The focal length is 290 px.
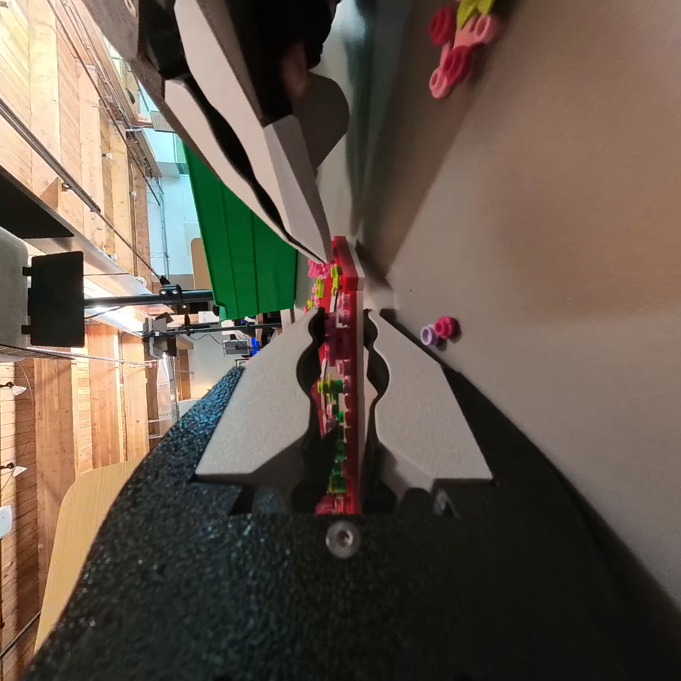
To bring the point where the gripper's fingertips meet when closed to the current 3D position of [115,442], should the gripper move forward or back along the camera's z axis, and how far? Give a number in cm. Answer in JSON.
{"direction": "forward", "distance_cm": 455.6}

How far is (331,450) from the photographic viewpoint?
0.126 metres

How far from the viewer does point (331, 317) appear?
0.131m

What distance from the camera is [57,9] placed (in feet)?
13.472

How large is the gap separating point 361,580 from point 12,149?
5808 mm

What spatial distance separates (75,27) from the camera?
170.57 inches

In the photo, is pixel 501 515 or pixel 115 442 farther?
pixel 115 442

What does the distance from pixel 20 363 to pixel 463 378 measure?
16.543ft

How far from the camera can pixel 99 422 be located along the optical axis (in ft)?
15.445

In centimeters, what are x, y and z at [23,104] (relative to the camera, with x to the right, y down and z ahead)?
(-416.4, -310.5, 375.9)

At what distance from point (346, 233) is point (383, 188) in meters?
0.053

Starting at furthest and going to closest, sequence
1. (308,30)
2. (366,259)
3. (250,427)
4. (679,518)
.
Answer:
(366,259) → (308,30) → (250,427) → (679,518)

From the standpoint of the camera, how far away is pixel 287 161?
0.371 ft

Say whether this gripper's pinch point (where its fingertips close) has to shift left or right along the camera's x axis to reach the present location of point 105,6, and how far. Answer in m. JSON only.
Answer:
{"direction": "left", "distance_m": 0.090}

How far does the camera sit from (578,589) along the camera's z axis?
0.047 metres

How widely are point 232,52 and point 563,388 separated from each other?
0.135m

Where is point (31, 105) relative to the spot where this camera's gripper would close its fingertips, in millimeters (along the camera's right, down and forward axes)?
(-4237, -3211, 3764)

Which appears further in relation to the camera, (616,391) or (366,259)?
(366,259)

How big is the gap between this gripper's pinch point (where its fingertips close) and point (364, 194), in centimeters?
6.4

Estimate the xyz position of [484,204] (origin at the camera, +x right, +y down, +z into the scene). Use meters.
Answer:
(0.040, -0.037, 0.079)

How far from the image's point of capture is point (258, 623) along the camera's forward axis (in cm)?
4.1

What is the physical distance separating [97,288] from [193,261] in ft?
11.563

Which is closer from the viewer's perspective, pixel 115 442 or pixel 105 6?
pixel 105 6

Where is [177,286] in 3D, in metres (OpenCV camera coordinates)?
(-0.317, -0.105, 0.557)

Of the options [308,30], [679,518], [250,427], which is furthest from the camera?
[308,30]

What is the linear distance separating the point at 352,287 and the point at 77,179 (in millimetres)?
6949

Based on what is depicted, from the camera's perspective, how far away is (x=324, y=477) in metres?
0.120
